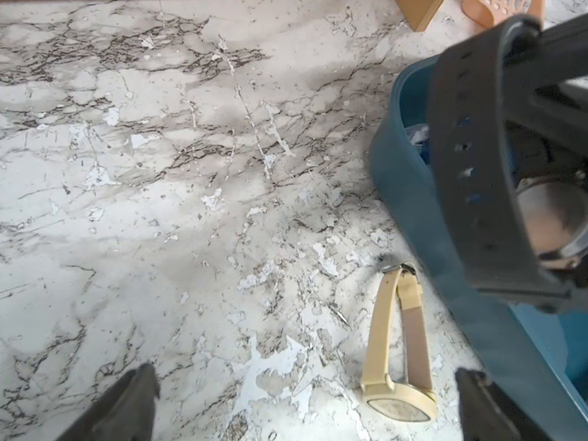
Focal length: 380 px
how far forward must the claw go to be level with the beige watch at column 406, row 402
I'd say 0.058 m.
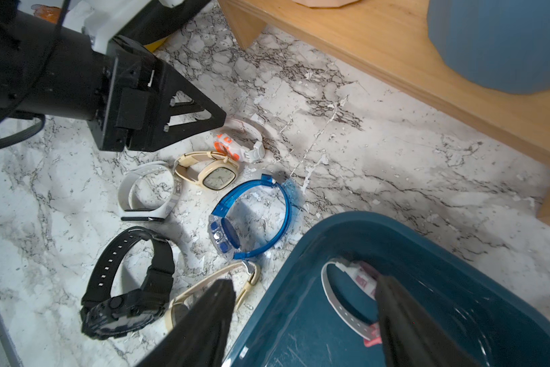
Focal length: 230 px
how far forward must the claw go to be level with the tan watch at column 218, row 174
I'd say 0.133 m.
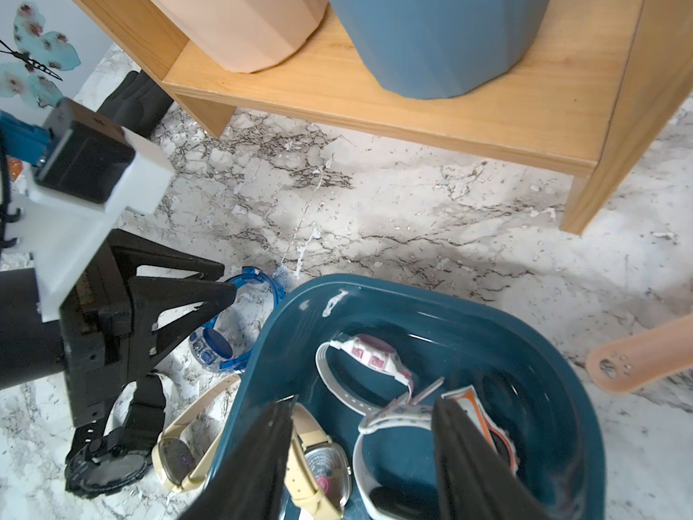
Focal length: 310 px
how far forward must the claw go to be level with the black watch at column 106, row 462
I'd say 0.063 m.
